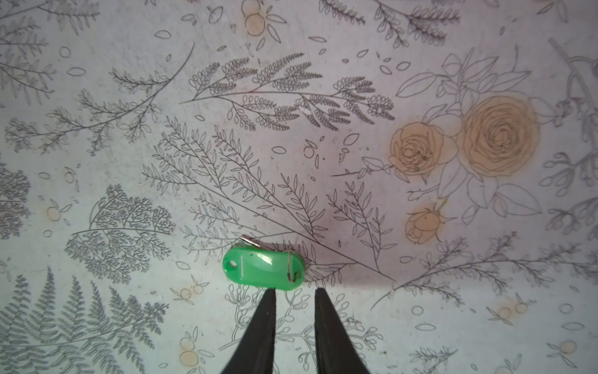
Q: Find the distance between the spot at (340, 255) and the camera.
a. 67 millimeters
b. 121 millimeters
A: b. 121 millimeters
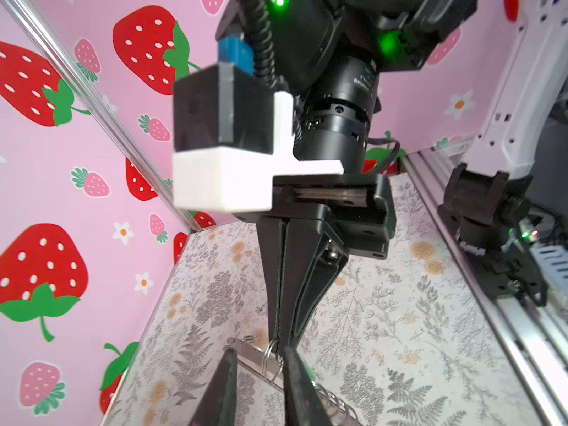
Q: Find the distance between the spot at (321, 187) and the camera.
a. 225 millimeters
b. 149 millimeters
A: b. 149 millimeters
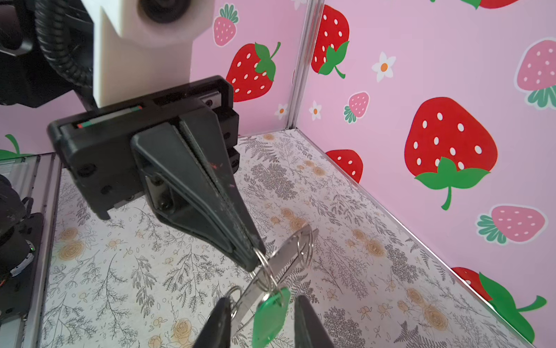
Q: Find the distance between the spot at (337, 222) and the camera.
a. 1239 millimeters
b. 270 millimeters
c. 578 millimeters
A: c. 578 millimeters
